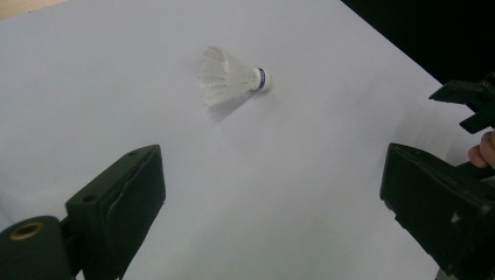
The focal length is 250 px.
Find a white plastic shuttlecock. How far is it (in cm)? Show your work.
Location: (229, 78)
Edges: (226, 51), (239, 95)
Size in pixels = √((239 - 226)² + (95 - 51)²) = 46 px
Actual size ≈ 4.7 cm
Depth = focal length × actual size / size in pixels = 250 × 4.7 / 46 = 25.5 cm
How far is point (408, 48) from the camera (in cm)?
43.5
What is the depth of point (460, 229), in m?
0.063
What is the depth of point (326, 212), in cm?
26.4
